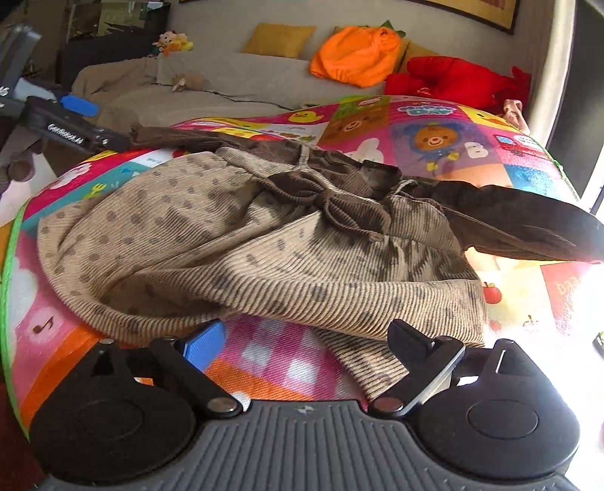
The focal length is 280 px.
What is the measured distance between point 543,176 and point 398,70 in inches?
39.72

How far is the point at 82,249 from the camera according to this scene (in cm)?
17.0

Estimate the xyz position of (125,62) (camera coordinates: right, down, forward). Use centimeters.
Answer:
(-137.0, -147.3, 143.5)

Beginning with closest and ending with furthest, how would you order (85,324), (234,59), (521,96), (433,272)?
(85,324) < (433,272) < (521,96) < (234,59)

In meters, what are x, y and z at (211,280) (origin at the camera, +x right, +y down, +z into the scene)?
(-0.055, 0.014, 0.159)

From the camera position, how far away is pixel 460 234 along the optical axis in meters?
0.288

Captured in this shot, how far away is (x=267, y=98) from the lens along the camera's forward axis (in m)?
1.257

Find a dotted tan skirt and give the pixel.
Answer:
[211, 234]

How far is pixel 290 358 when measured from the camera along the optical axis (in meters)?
0.175

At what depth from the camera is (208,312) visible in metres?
0.166

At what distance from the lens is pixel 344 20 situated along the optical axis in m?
1.093

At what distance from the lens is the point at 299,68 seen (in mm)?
1136

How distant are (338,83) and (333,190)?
1.027 m

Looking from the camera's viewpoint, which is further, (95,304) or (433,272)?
(433,272)

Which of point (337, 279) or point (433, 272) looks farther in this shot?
point (433, 272)

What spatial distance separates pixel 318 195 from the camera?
28.6 centimetres

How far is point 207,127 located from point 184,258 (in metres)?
0.485

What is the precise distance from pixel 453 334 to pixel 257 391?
142mm
